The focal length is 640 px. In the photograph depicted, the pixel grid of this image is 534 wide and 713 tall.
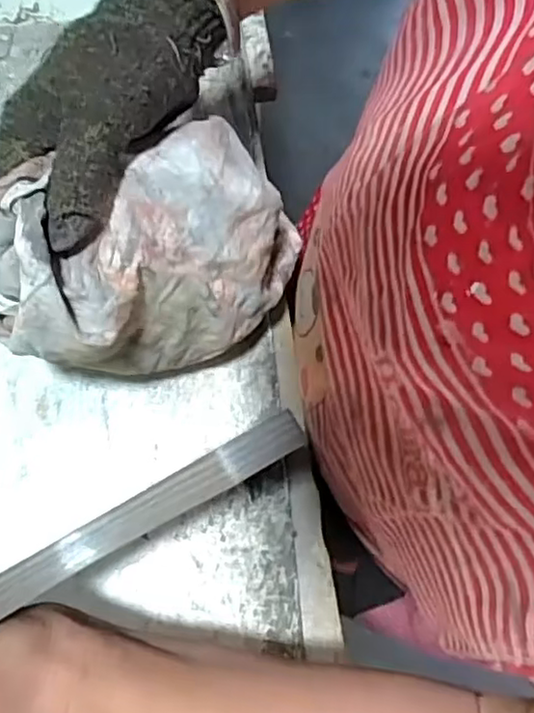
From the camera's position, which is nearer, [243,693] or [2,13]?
[243,693]

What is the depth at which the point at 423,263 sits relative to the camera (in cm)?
17.4

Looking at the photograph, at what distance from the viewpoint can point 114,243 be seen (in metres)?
0.280

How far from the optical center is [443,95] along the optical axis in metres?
0.200

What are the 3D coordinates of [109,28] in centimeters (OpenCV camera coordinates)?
(-6.4, -13.4, 24.6)

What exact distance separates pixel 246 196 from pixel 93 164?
7.9 centimetres

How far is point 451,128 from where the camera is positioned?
18.0cm

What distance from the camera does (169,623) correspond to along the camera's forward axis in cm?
37.3

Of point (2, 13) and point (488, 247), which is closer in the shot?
point (488, 247)

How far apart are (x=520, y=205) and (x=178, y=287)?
18.9 centimetres

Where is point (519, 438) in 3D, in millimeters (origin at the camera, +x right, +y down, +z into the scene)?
(60, 19, 169)

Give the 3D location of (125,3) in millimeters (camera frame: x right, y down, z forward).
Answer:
(-59, -147, 251)

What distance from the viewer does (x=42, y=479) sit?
382mm

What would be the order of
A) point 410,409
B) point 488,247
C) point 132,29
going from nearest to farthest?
point 488,247
point 410,409
point 132,29

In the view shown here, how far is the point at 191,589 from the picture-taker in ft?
1.238

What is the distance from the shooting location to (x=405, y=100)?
21.6cm

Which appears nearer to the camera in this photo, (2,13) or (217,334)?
(217,334)

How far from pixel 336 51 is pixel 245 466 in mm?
1461

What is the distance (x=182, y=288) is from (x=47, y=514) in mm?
172

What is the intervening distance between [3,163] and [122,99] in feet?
0.200

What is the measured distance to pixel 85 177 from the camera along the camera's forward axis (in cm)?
25.0

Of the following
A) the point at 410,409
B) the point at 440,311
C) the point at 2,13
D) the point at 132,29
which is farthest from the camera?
the point at 2,13

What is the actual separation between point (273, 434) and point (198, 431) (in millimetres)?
154
